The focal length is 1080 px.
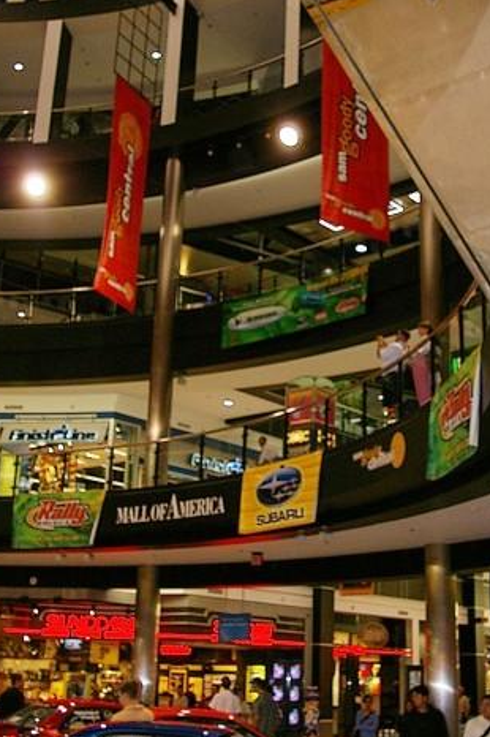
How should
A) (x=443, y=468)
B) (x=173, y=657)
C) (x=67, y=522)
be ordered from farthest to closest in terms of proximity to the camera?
(x=173, y=657)
(x=67, y=522)
(x=443, y=468)

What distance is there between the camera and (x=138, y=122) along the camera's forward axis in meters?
22.0

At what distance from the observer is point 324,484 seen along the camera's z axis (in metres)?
15.3

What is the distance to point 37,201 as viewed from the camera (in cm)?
2601

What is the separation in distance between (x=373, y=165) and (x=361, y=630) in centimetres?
1950

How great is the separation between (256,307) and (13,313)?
6915 millimetres

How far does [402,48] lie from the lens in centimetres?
395

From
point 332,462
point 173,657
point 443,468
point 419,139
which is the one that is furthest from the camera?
point 173,657

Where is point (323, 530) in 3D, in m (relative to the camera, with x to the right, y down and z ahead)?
(1.25, 2.57, 17.26)

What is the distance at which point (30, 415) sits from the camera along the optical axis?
2900 centimetres

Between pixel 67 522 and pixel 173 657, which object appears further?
pixel 173 657

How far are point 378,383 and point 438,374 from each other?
6.91 ft

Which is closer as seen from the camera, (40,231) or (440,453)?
(440,453)

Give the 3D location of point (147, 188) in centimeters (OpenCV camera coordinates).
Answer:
(-226, -419, 2524)

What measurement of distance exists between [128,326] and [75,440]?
4.32 metres

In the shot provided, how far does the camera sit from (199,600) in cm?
2800

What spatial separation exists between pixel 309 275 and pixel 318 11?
67.8 ft

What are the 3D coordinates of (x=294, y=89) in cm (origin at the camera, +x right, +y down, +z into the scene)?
(98, -548, 2106)

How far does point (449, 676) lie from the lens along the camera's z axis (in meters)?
17.2

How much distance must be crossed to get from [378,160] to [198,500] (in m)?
6.49

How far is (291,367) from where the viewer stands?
26.0m

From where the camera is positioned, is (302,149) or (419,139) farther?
(302,149)

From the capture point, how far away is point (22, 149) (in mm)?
24648
